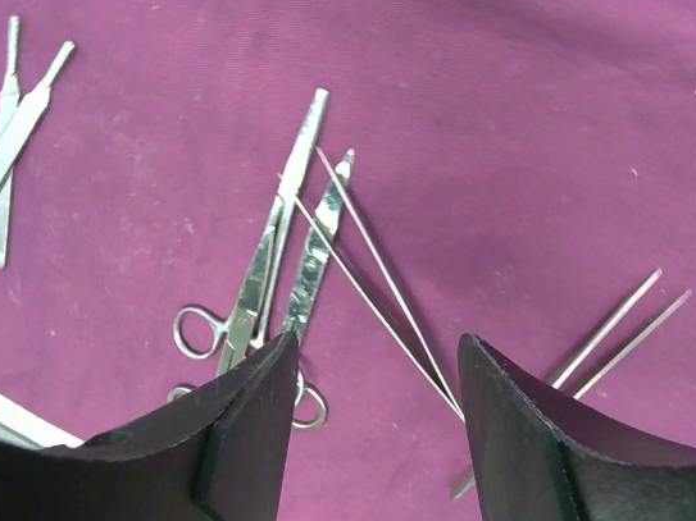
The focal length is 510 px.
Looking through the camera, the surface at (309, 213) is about 19.6 centimetres away.
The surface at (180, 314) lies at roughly 23.7 centimetres from the camera.
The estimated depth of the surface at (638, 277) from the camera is 16.5 centimetres.
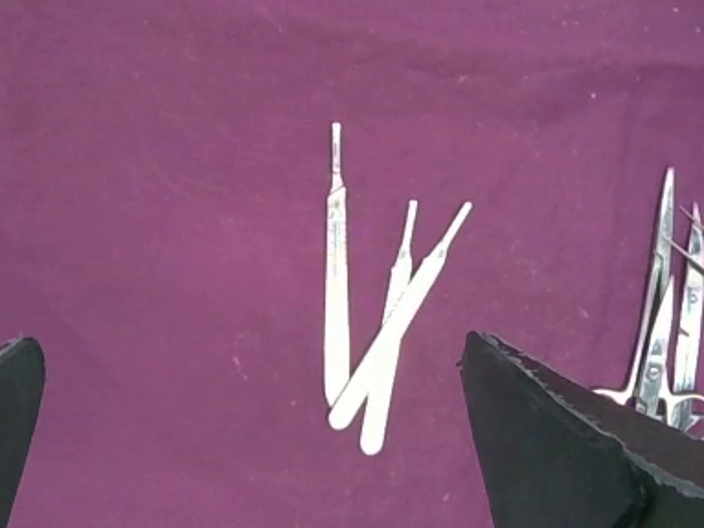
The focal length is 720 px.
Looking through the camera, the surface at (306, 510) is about 35.5 centimetres away.
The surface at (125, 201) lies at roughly 31.7 centimetres from the camera.
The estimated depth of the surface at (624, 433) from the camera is 9.5 centimetres.
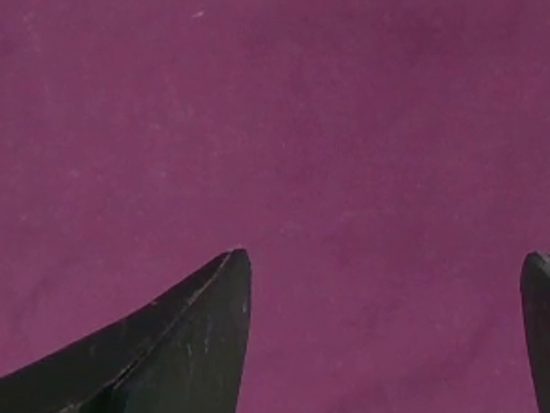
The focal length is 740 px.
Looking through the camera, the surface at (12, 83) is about 29.1 centimetres away.
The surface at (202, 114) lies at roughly 27.3 centimetres from the camera.
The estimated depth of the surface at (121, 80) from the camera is 27.6 centimetres.
